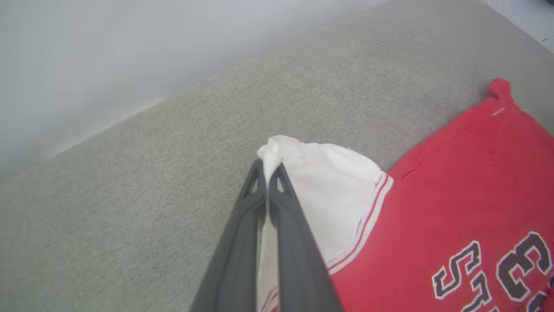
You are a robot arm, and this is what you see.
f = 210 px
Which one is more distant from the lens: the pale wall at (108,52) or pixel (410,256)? pale wall at (108,52)
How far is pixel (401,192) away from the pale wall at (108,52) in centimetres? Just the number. 45.5
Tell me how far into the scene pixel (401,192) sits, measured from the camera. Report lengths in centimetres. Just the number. 22.3
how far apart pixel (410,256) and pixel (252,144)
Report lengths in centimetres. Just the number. 19.4
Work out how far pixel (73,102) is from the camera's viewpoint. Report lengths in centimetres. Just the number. 35.1
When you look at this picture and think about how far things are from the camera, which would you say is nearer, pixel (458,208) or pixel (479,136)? pixel (458,208)
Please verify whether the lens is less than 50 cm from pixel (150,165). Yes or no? yes
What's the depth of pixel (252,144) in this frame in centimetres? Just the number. 24.3
